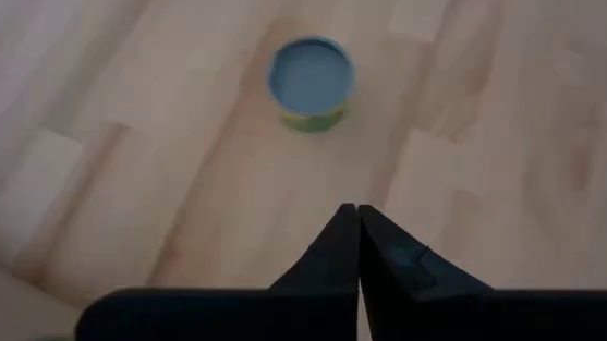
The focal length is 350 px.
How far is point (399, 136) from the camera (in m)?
0.28
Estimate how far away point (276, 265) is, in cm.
25.0
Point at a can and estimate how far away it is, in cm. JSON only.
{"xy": [312, 70], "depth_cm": 26.5}
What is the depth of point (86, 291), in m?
0.25
